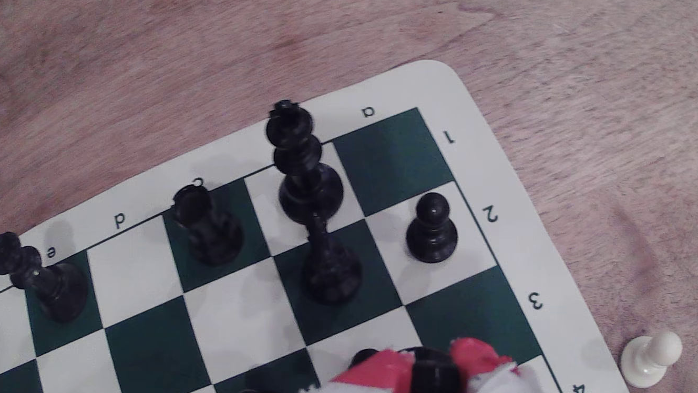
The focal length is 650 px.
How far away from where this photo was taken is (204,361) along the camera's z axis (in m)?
0.227

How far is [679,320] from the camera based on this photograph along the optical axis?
8.39 inches

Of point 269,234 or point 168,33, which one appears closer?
point 269,234

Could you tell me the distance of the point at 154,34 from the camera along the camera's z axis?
306 millimetres

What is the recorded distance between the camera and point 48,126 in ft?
0.949

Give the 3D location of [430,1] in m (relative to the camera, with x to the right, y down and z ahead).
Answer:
(0.037, -0.093, 0.294)

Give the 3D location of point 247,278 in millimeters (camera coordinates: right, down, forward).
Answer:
(-38, 30, 240)

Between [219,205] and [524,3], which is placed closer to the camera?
[219,205]

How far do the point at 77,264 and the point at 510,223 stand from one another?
0.582 feet

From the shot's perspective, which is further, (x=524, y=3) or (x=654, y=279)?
(x=524, y=3)

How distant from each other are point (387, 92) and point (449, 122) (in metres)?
0.030

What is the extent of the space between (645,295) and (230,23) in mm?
224

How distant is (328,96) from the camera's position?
0.273 meters

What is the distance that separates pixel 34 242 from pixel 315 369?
0.466 feet

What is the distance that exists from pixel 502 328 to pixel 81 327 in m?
0.164

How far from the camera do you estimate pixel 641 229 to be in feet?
0.759

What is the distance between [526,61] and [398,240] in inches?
4.04

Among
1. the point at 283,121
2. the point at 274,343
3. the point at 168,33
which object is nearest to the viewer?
the point at 283,121

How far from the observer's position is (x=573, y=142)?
0.252 m

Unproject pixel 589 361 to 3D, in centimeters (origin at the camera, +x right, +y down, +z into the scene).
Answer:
(8.4, 5.8, 21.0)

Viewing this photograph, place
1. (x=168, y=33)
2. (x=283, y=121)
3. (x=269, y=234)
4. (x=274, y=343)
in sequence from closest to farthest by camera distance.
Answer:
1. (x=283, y=121)
2. (x=274, y=343)
3. (x=269, y=234)
4. (x=168, y=33)

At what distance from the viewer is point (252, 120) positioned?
0.273m

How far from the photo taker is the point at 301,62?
0.285 m
